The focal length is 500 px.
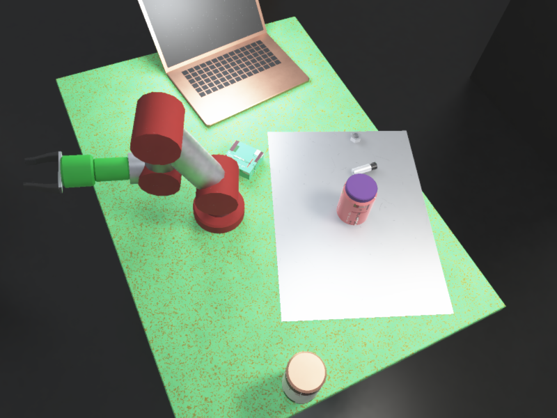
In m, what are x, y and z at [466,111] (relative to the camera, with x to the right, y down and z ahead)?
(0.955, -0.496, 2.544)

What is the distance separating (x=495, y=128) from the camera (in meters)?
2.50

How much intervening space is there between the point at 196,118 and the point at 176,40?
23.8 cm

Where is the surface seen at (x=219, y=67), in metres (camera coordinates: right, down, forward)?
(-0.166, -0.401, 1.419)

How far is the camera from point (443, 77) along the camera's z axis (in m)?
2.66

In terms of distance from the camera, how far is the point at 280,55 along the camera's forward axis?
1461 millimetres

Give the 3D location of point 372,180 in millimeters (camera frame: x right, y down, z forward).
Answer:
(210, -65, 1123)

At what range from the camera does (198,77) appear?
4.563 feet

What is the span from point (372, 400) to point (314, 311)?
2.890 ft

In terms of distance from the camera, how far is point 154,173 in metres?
1.06

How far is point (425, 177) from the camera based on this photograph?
90.84 inches

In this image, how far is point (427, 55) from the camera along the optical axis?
274.1cm

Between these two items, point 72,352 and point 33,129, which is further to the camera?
point 33,129

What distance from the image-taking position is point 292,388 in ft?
2.94

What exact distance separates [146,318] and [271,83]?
72.5 cm

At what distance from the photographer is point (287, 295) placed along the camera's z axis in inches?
42.85

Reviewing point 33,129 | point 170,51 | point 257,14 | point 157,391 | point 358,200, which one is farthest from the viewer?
point 33,129

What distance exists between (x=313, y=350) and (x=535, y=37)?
190.4cm

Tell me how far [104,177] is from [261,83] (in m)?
0.54

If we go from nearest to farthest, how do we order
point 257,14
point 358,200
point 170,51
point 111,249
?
1. point 358,200
2. point 170,51
3. point 257,14
4. point 111,249

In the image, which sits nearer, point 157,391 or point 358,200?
point 358,200

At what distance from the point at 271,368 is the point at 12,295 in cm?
132.3
